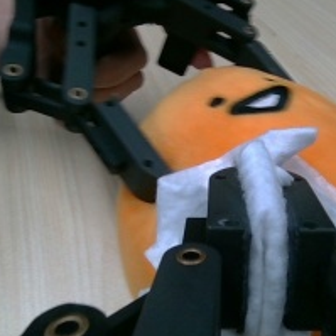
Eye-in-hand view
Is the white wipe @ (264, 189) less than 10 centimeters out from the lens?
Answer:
yes
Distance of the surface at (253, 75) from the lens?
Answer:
It's roughly 16.0 centimeters from the lens.
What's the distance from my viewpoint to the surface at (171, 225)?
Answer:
Depth: 10.2 centimeters.
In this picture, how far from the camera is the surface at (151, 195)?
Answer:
Looks like 13.0 centimeters.
